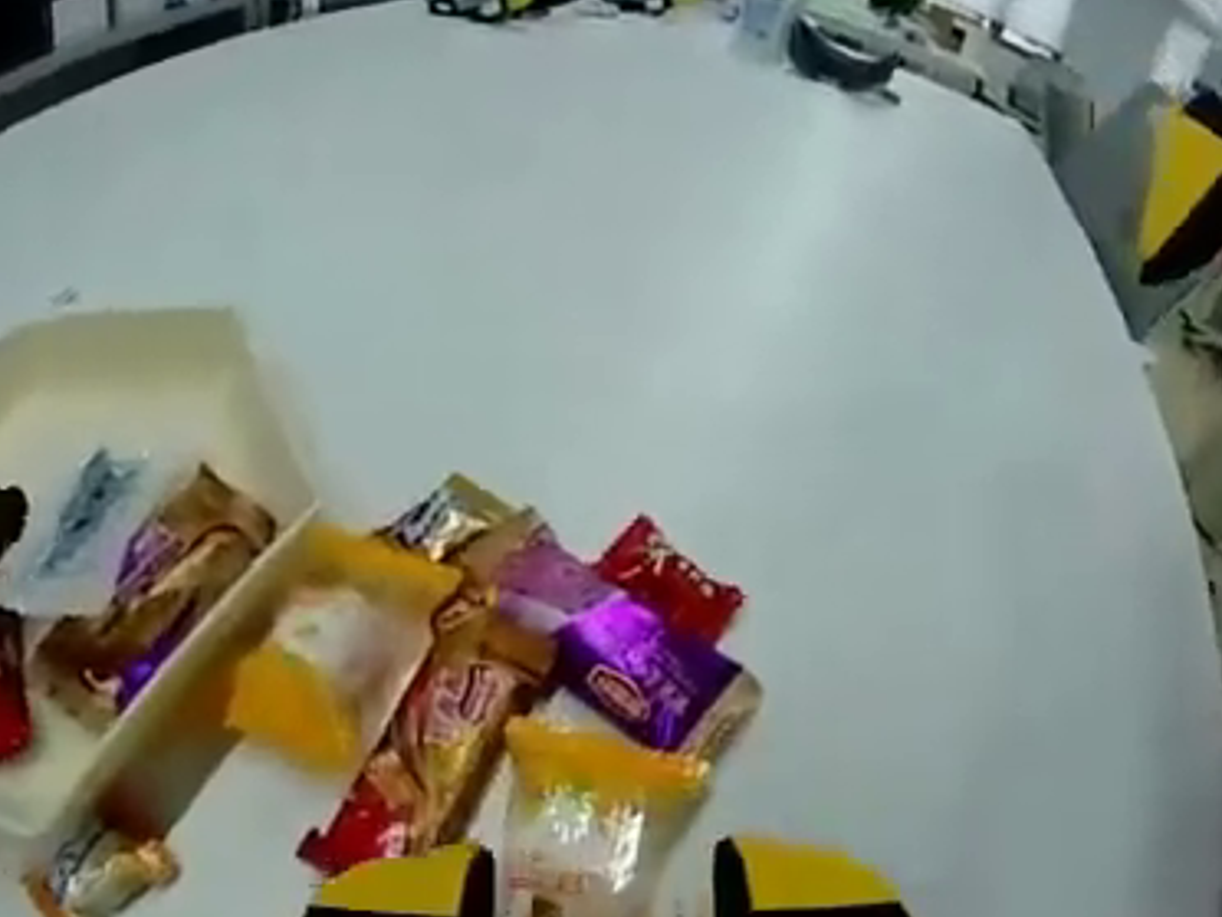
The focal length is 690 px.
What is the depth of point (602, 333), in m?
0.294
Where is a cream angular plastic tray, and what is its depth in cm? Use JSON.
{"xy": [119, 379], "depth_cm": 22.8}
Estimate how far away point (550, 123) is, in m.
0.485
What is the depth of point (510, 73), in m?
0.588
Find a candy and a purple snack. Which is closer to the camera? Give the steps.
Candy: at (638, 560), depth: about 20.8 cm
Purple snack: at (645, 675), depth: about 17.8 cm
Comparison: 17.8 < 20.8
Answer: purple snack
